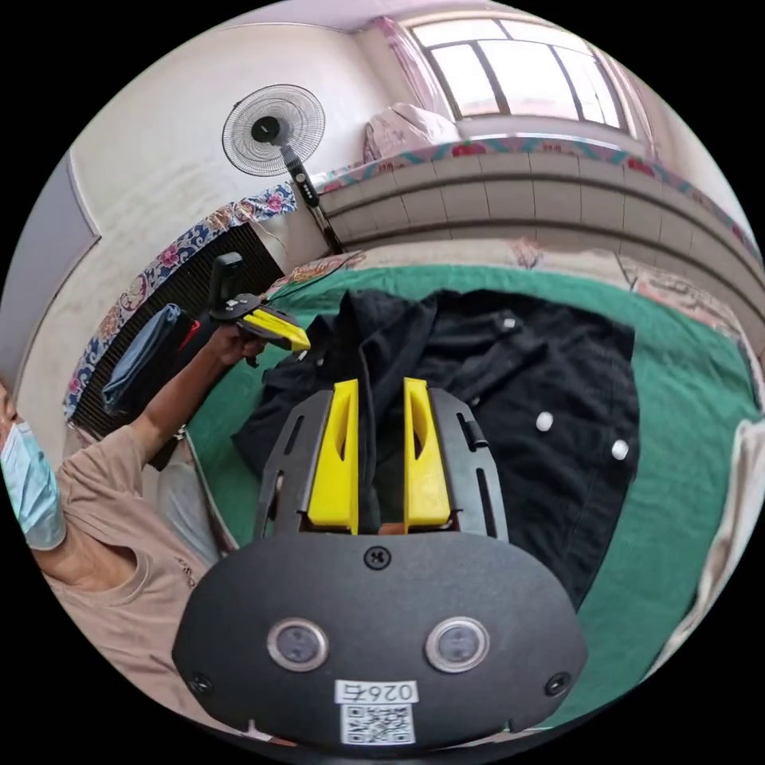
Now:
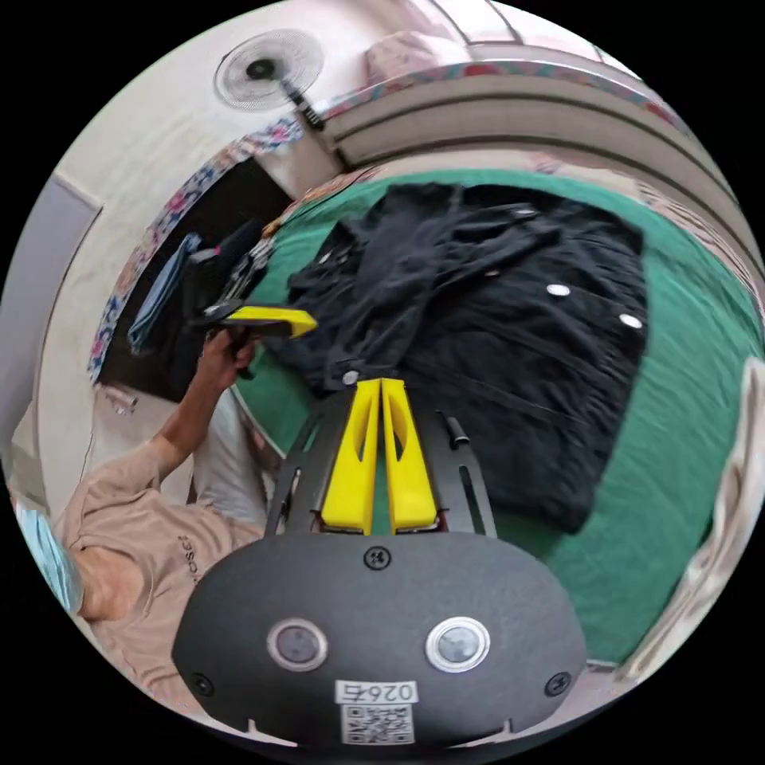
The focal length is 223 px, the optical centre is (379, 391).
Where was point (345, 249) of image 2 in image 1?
[323, 350]
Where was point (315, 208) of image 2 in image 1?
[300, 290]
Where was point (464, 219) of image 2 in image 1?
[446, 331]
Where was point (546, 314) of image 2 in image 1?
[532, 452]
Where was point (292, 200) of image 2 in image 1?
[280, 275]
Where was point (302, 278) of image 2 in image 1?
[277, 376]
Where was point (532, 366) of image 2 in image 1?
[516, 513]
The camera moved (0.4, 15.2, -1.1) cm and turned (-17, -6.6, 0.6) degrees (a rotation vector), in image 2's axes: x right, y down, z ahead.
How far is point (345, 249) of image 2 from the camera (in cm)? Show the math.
Match in image 1: (323, 350)
Lens distortion: too large to triangulate
Depth by eye ≈ 70.1 cm
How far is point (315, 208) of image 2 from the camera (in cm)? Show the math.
Match in image 1: (300, 290)
Lens distortion: too large to triangulate
Depth by eye ≈ 110.4 cm
